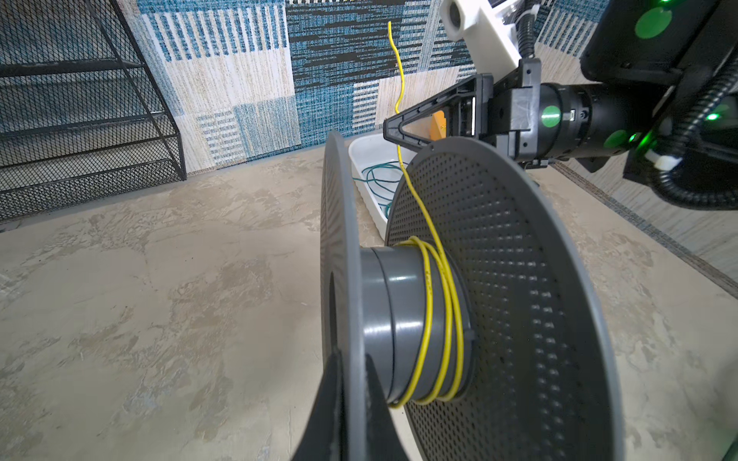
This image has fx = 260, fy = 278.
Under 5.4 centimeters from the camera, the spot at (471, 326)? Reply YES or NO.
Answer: NO.
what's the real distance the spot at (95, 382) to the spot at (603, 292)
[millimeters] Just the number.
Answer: 729
